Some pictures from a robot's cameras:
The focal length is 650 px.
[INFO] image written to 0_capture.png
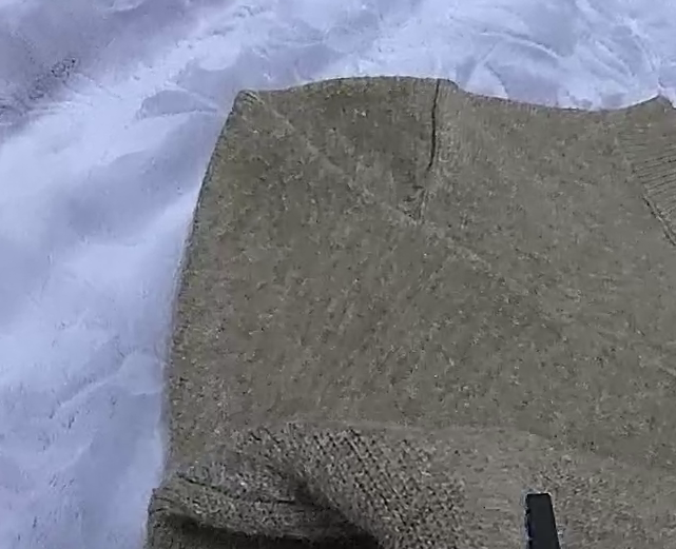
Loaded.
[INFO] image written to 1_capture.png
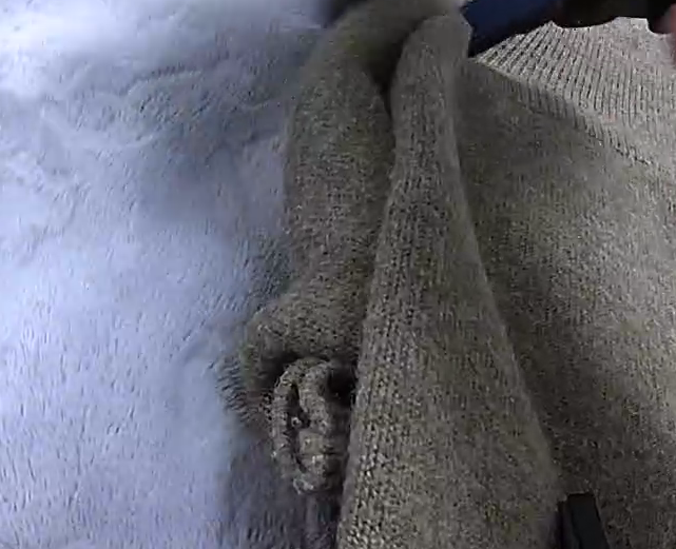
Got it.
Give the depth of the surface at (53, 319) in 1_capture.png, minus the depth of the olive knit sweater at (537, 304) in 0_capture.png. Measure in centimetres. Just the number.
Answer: -9.4
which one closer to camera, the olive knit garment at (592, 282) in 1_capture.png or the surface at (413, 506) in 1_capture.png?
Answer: surface at (413, 506) in 1_capture.png
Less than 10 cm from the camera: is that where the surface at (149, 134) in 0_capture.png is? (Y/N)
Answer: N
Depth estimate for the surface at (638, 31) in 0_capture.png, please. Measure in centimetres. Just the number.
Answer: 27.0
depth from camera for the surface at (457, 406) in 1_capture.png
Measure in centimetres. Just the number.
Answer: 9.4
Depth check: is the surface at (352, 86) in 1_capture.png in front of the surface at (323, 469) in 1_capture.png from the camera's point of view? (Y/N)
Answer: N
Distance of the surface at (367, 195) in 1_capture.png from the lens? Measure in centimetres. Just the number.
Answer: 11.2
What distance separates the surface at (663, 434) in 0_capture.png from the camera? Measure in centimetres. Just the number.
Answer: 17.4
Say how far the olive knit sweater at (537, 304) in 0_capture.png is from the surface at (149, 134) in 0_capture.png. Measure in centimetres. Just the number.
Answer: 14.3
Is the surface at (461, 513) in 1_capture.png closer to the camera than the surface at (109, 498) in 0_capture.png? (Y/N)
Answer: Y
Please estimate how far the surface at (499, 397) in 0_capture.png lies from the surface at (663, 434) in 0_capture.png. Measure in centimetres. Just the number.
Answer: 5.3
